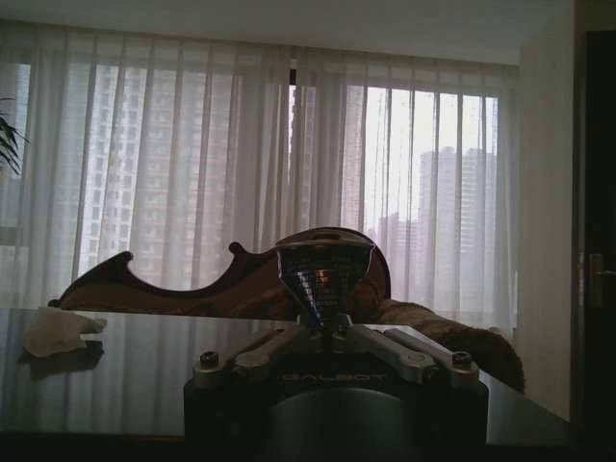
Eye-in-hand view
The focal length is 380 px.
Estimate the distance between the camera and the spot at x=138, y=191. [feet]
8ft
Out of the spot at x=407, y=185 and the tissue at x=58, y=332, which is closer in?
the tissue at x=58, y=332
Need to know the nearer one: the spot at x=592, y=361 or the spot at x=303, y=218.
the spot at x=592, y=361
